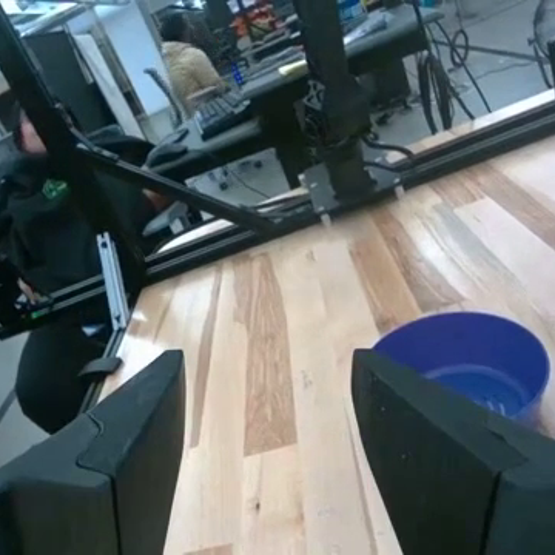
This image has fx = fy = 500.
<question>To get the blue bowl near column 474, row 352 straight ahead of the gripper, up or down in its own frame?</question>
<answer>Down.</answer>
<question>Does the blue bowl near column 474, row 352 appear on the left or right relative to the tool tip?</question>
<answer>Right.</answer>
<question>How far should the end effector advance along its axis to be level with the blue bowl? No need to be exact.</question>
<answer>About 23 cm.</answer>
